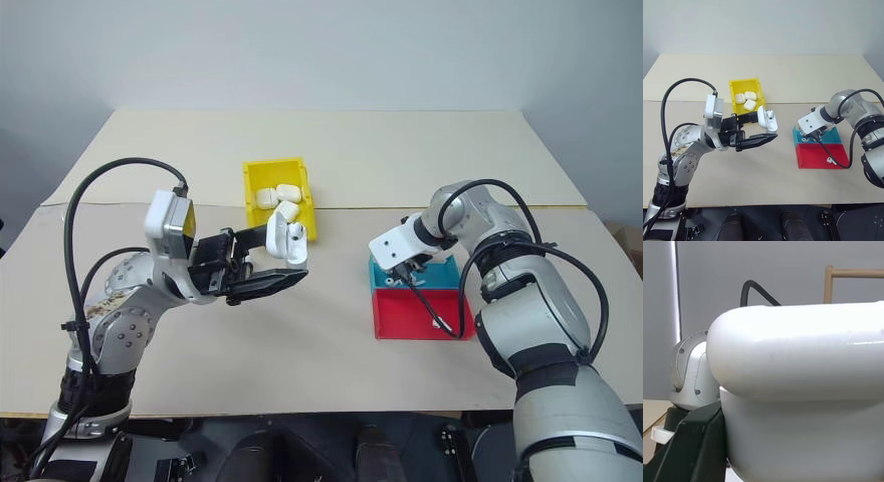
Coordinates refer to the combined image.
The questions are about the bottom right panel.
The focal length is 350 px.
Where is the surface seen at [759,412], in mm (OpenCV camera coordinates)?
(-1, 13, 86)

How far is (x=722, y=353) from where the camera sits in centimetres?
7.7

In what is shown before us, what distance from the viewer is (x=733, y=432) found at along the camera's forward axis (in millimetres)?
90

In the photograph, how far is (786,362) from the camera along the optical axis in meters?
0.074

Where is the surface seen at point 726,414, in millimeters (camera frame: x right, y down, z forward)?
(-10, 14, 90)

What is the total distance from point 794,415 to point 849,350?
2.3 centimetres

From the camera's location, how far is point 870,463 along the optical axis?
0.087 m

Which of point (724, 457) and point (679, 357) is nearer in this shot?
point (724, 457)

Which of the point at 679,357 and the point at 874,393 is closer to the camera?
the point at 874,393

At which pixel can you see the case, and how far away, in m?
(820, 394), 0.078 m

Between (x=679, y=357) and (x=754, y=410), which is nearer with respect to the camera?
(x=754, y=410)

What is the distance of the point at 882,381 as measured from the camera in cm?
7.4

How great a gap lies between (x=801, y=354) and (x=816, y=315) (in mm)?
10

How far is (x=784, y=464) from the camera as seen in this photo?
0.294 ft

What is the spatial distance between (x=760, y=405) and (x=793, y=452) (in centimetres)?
1.6

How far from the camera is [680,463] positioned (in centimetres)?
6.7

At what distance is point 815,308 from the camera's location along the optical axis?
80mm

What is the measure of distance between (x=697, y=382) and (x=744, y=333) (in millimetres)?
242
